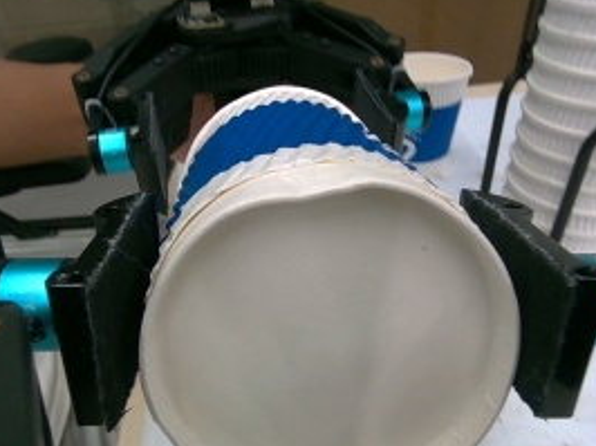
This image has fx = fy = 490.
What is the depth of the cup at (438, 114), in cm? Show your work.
True size ≈ 9.4 cm
Edges: (438, 52), (438, 158)
Size in pixels = 158 - 52 = 106 px
Distance = focal length × true size / size in pixels = 490 × 9.4 / 106 = 43.5 cm
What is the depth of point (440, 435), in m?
0.084
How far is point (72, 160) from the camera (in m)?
0.435
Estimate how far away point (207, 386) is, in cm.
7.9
